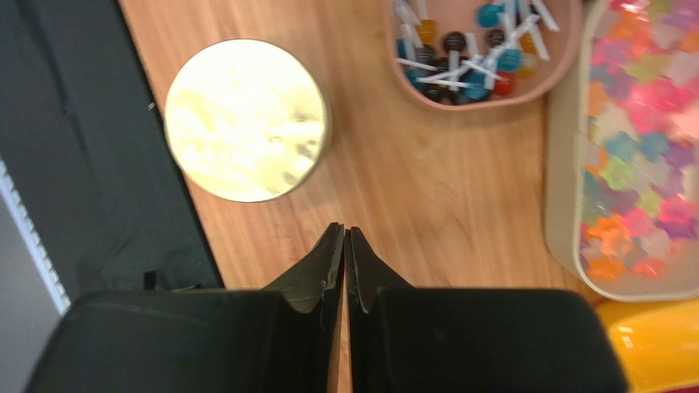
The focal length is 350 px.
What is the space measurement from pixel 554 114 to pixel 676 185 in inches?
3.97

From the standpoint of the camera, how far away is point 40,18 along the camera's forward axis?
0.233m

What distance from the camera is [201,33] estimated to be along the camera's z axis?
23.6 centimetres

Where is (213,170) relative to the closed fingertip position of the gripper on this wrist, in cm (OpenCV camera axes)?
(-6.9, -3.0, 3.7)

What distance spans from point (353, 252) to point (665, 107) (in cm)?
24.3

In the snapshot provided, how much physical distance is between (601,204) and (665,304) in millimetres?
72

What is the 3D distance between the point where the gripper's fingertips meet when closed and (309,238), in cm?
11.6

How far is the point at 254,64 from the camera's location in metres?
0.175

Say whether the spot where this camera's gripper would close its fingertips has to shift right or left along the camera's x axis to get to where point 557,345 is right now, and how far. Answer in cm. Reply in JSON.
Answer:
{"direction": "right", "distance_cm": 2.0}

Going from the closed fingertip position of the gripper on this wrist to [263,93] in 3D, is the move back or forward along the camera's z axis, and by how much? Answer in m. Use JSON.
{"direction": "forward", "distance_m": 0.027}

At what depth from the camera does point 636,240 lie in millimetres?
237

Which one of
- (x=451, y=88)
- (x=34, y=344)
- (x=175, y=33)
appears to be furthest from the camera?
(x=34, y=344)

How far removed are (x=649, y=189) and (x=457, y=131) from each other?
13.4 centimetres

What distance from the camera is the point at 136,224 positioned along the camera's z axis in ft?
0.848

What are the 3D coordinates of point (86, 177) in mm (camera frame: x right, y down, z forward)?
(-187, -13, 252)

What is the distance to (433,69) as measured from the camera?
220 mm

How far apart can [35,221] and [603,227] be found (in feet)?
1.326

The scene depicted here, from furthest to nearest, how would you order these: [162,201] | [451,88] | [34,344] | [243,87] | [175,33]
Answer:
[34,344] → [162,201] → [175,33] → [451,88] → [243,87]

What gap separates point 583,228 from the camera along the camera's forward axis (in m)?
0.236

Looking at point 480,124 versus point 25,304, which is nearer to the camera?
point 480,124

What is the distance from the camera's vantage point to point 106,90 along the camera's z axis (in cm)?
24.2

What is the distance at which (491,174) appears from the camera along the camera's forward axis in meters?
0.249

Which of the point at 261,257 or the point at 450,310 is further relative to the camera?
the point at 261,257

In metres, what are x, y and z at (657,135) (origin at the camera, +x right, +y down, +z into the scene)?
(0.204, -0.040, 0.228)

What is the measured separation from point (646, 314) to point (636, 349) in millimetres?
32

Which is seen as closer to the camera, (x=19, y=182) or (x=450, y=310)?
(x=450, y=310)

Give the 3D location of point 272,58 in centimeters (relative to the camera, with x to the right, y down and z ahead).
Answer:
(-3.6, -6.8, 17.4)
